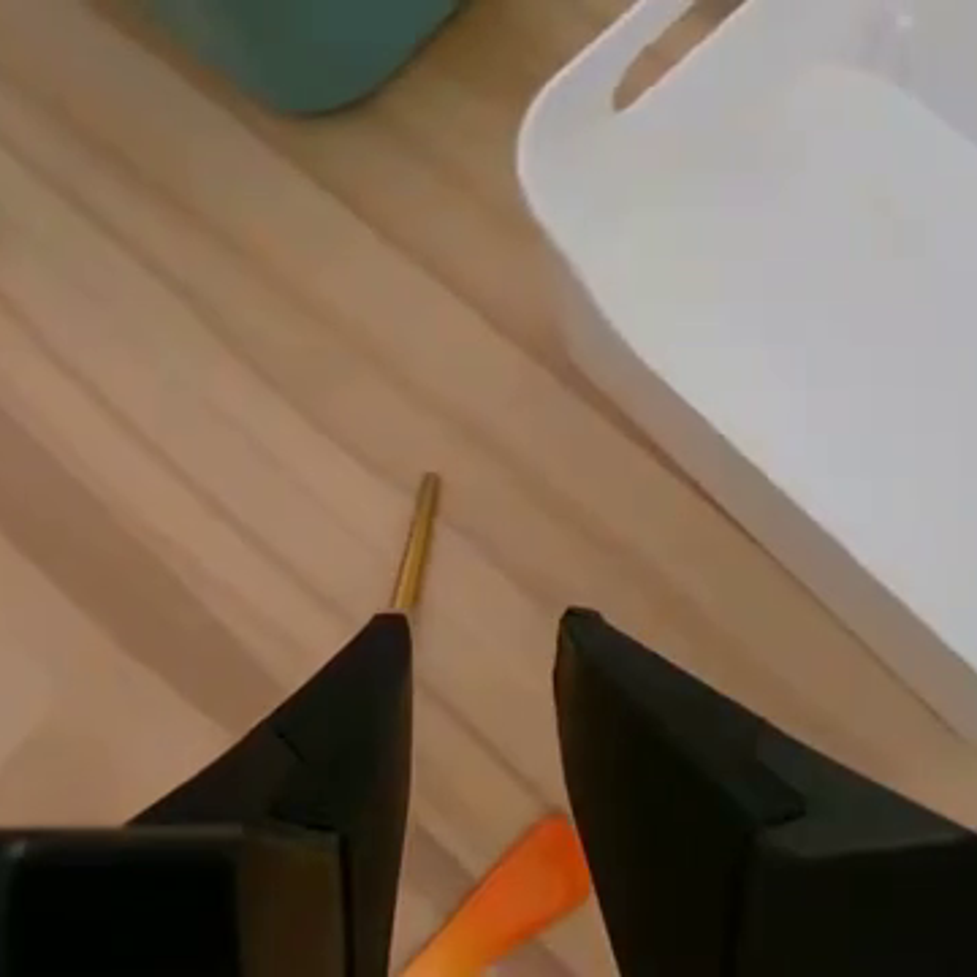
<question>The gold fork at pixel <413, 546>, left or right of the fingertips, and how much in mm?</question>
<answer>9 left</answer>
<question>From the fingertips, how far forward (along the gripper axis) is the gold fork at pixel <413, 546> in mm?</question>
<answer>127</answer>
